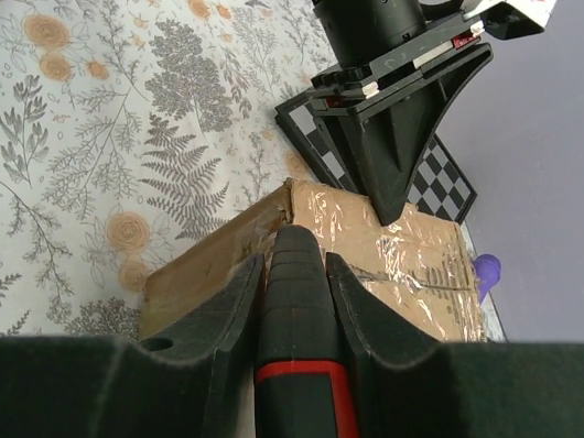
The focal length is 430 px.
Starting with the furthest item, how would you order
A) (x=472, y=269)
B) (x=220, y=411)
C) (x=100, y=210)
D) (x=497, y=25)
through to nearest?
1. (x=100, y=210)
2. (x=472, y=269)
3. (x=497, y=25)
4. (x=220, y=411)

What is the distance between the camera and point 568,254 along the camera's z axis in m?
0.668

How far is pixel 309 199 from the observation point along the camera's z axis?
0.781 ft

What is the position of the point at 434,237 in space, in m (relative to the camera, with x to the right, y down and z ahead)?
(0.099, 0.013, 0.300)

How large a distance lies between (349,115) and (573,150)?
0.591 meters

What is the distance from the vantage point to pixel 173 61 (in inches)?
19.69

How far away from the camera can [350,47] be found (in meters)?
0.248

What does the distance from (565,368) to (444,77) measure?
251 mm

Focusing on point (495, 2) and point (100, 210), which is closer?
point (495, 2)

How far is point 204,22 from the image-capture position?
1.812ft

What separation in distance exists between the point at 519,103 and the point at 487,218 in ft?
0.671

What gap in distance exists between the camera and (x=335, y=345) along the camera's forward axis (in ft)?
0.289

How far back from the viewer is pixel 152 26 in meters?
0.499

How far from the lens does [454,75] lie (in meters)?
0.255

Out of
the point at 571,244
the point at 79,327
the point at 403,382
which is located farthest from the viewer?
the point at 571,244

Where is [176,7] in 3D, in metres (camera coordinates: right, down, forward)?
(-0.144, -0.265, 0.533)

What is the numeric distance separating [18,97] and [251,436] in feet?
1.298

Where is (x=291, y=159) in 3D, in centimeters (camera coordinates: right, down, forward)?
(-0.1, -7.8, 55.8)

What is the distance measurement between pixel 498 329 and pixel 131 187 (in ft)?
2.042

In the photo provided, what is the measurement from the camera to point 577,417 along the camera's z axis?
0.098 ft

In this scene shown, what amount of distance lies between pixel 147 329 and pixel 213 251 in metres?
0.113

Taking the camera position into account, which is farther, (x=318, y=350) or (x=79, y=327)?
(x=79, y=327)
